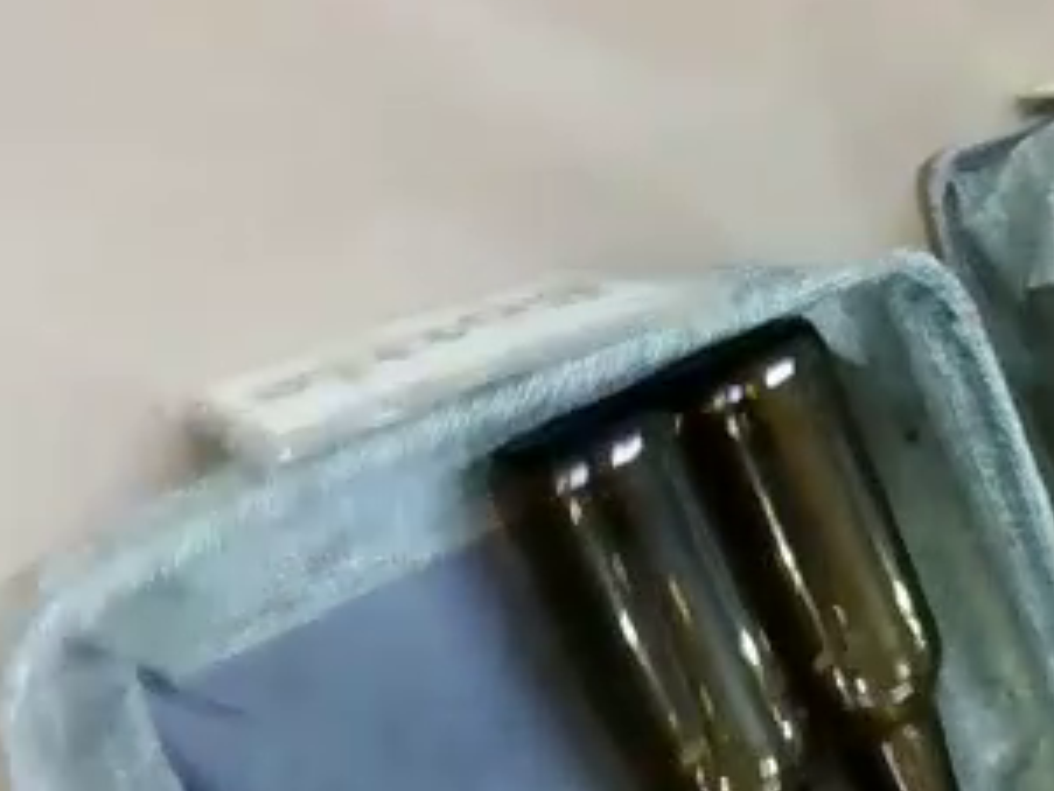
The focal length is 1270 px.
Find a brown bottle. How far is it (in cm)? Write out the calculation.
Position in the image: (597, 491)
Opposite edges: (629, 750), (786, 681)
Size in the image = sqrt((786 - 629)**2 + (750 - 681)**2) = 171 px
Real size ~ 4.7 cm
Depth = focal length * real size / size in the image = 1270 * 4.7 / 171 = 34.9 cm
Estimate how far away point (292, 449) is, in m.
0.247
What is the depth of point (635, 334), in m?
0.291
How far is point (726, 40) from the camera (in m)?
0.413
